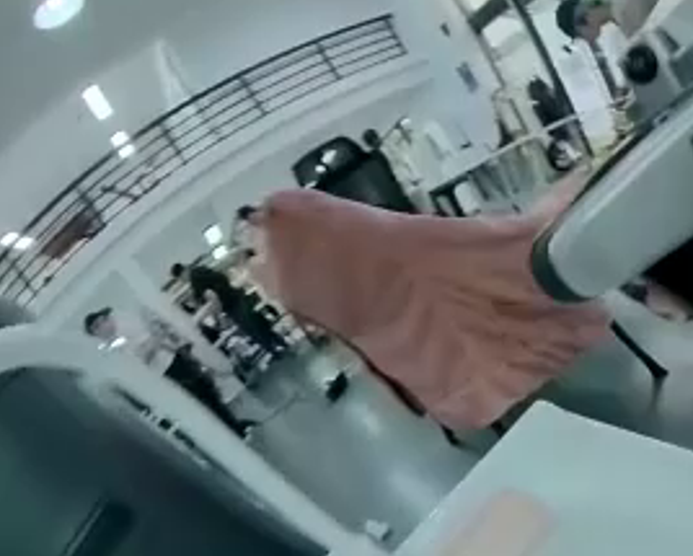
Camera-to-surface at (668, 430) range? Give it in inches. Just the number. 26.9
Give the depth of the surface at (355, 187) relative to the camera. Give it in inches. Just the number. 79.3
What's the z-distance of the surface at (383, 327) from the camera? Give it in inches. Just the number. 32.2
